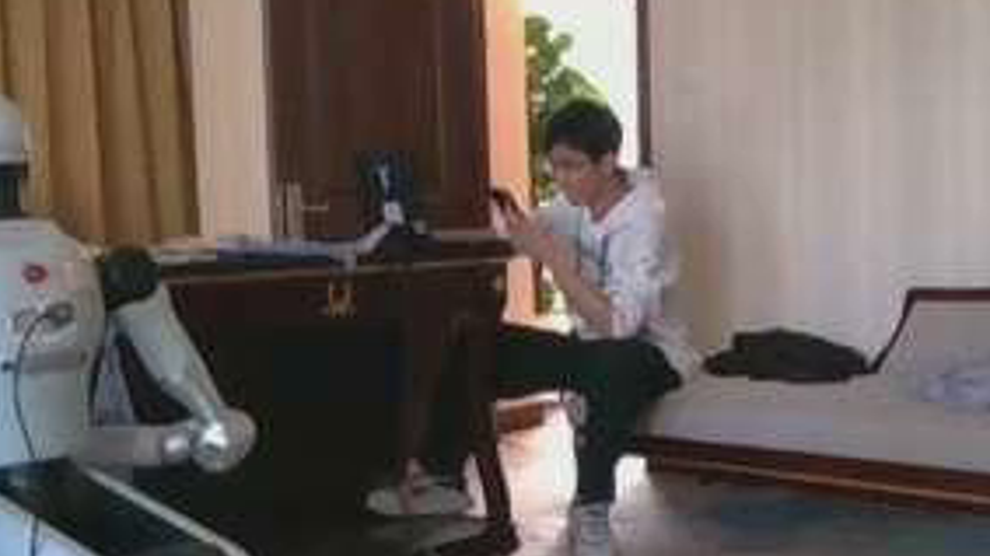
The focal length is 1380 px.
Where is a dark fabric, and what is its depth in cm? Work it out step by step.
Location: (788, 358)
Opposite edges: (723, 350), (866, 363)
Size in pixels = √((866 - 723)² + (363 - 350)²) = 144 px
Physical size ≈ 42.9 cm
Distance = focal length × physical size / size in pixels = 1380 × 42.9 / 144 = 411.1 cm
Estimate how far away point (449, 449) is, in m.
3.705
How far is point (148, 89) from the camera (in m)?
5.140
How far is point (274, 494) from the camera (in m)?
3.201
